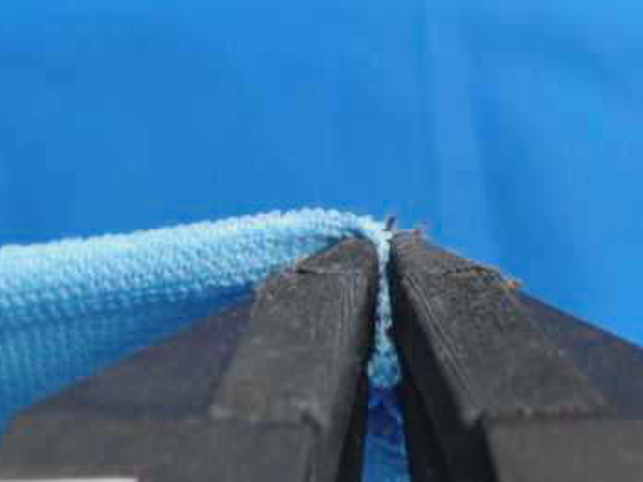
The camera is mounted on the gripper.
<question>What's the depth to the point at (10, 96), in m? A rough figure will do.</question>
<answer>I'd estimate 0.29 metres.</answer>
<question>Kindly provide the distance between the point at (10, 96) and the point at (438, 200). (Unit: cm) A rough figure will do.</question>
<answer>It comes to 11 centimetres.</answer>
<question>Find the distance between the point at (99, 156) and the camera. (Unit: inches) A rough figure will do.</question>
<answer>The camera is 11 inches from the point at (99, 156).</answer>
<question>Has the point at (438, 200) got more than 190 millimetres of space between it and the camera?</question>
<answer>yes</answer>
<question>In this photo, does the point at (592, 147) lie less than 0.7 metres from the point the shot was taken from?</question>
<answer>yes</answer>
